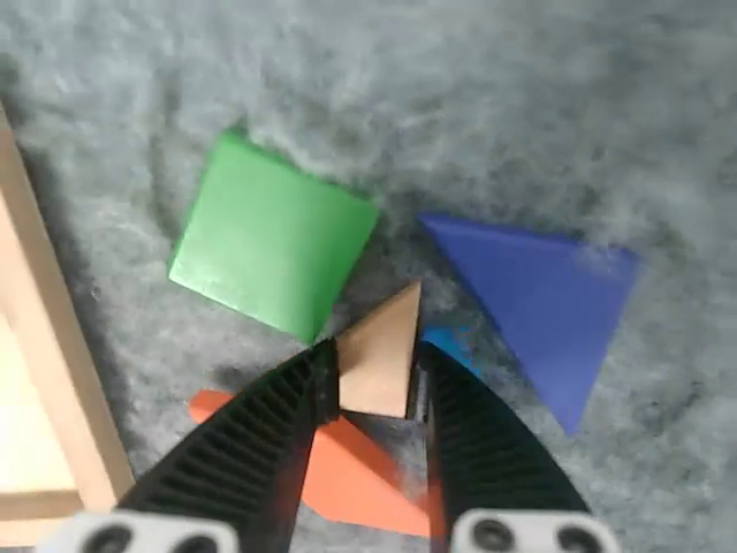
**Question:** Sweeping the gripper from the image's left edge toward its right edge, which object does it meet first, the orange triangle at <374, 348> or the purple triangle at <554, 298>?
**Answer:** the orange triangle

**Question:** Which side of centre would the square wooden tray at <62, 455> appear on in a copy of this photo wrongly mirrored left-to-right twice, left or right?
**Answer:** left

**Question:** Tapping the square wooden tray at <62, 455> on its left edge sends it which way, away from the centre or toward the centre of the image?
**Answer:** toward the centre

